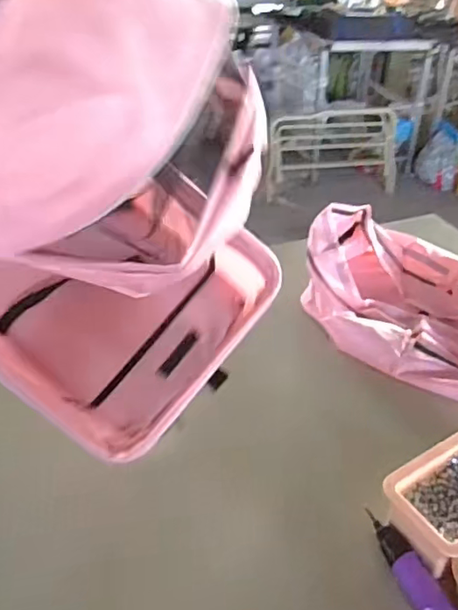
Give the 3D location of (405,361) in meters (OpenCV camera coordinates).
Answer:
(0.336, 0.107, 1.037)

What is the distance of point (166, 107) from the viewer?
57.6cm

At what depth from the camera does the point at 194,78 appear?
1.898 feet

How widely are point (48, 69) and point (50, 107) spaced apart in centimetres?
3.2

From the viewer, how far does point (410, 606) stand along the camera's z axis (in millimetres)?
680

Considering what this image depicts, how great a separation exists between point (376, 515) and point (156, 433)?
350 mm

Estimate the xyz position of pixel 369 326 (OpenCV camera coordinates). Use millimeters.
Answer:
(280, 42, 1091)

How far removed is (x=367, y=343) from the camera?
1.07 metres

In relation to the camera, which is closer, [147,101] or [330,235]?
[147,101]

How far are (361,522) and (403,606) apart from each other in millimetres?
127

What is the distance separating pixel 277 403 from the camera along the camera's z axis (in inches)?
48.83

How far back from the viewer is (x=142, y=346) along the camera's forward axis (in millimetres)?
925

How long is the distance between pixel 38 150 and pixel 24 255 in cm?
14.9

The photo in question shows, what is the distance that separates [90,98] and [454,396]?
2.524 ft

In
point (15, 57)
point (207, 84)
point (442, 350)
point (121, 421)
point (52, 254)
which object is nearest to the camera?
point (15, 57)

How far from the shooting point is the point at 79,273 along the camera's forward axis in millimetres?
704

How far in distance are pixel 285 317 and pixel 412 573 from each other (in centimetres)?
64.1

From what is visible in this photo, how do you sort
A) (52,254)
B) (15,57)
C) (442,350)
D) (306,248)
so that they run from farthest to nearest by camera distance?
1. (306,248)
2. (442,350)
3. (52,254)
4. (15,57)

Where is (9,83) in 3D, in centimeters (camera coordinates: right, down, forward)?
(-19.2, -19.6, 53.0)

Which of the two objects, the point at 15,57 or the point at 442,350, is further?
the point at 442,350

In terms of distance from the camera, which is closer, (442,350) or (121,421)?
(121,421)

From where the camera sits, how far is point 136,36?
0.56 m

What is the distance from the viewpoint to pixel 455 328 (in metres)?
1.12
